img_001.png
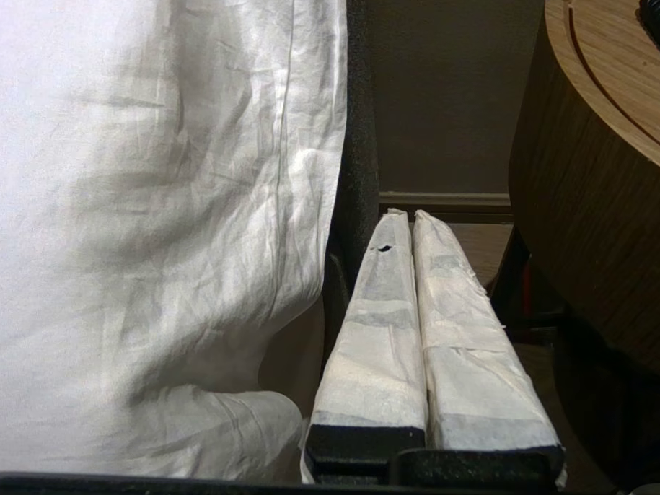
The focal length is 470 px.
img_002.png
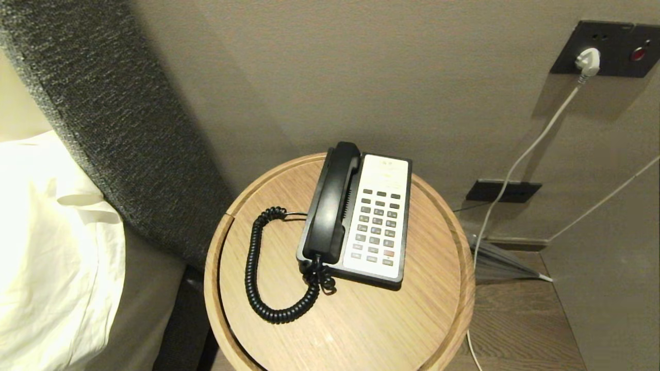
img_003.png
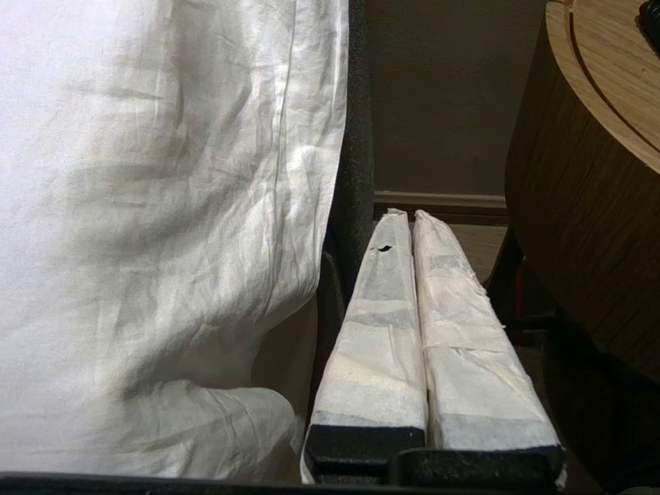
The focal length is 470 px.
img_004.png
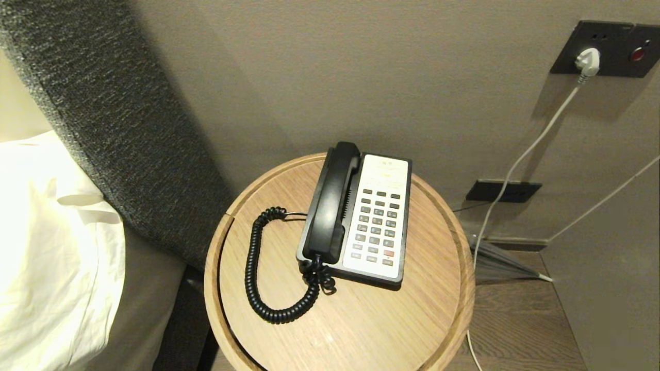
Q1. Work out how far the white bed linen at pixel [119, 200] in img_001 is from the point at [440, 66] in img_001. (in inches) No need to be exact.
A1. ~23 inches

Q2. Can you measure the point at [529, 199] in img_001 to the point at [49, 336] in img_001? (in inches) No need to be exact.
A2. ~13 inches

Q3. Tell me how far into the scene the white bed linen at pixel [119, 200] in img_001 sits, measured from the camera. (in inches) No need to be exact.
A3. ~8 inches

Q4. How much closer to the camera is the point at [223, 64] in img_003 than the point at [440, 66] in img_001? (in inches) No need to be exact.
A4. 16 inches

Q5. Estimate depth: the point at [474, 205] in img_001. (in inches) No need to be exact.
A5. ~38 inches

